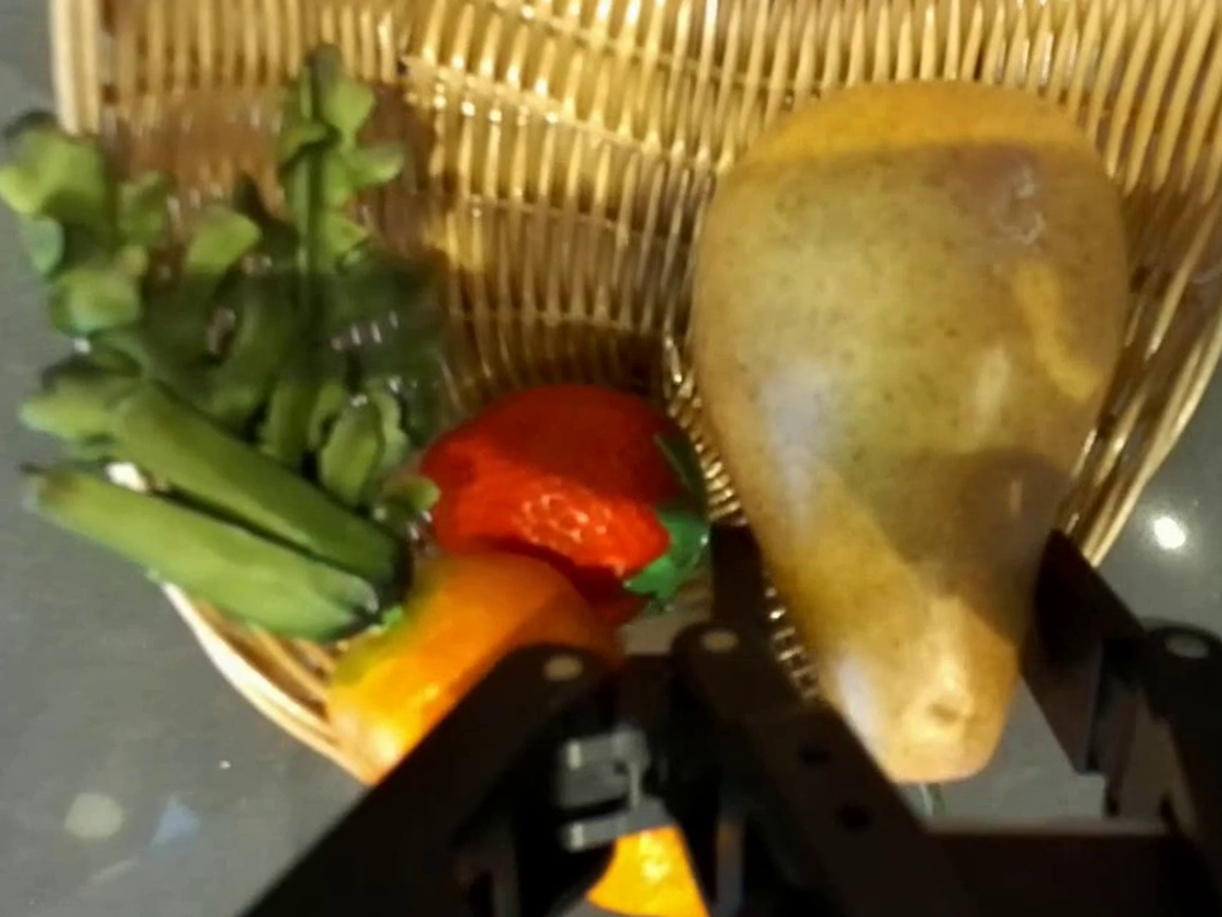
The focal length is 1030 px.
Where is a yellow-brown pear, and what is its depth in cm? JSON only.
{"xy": [920, 308], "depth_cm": 13.0}
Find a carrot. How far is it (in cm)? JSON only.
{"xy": [466, 638], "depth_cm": 13.8}
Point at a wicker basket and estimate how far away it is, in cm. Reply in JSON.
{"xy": [538, 136], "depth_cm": 17.6}
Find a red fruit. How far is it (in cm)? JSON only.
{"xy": [559, 476], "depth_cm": 16.3}
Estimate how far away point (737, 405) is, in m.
0.141
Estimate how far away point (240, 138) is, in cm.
13.7
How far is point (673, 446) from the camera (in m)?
0.173
